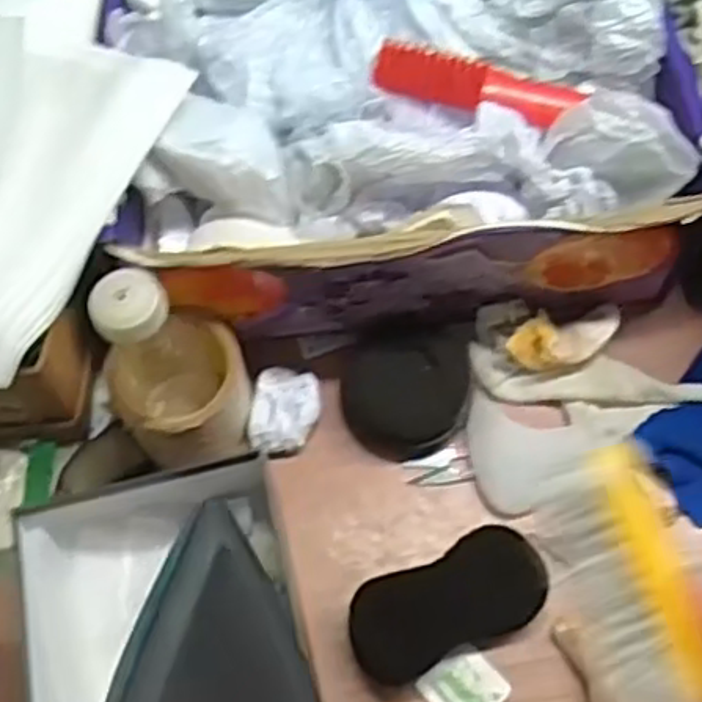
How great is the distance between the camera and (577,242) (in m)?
0.614

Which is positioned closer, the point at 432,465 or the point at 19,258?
the point at 19,258

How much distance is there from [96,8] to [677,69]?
0.419 meters

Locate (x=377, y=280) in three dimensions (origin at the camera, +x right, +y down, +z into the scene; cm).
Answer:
(1.8, -4.8, 63.1)

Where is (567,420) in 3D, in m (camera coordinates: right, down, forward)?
(0.154, 0.049, 0.671)

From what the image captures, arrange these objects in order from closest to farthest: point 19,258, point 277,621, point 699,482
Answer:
point 277,621 → point 19,258 → point 699,482

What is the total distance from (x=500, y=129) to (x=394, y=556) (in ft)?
0.965

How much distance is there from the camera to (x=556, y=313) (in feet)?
2.256

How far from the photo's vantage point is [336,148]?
0.599 metres

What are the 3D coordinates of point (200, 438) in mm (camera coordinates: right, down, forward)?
(-99, 57, 620)

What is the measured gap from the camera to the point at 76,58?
0.621 meters

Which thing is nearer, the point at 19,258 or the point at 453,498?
the point at 19,258

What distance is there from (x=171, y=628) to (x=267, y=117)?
41.1cm

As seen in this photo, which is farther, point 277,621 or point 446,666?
point 446,666

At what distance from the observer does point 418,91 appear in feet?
2.120

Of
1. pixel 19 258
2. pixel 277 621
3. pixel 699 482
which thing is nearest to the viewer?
pixel 277 621

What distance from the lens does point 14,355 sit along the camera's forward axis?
1.832ft

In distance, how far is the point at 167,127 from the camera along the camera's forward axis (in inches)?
23.48

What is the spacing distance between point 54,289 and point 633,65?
0.412 metres

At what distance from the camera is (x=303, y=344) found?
70.7cm

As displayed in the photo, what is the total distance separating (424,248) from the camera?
22.56 inches

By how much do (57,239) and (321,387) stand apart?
0.689 ft

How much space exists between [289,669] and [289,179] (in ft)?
1.248
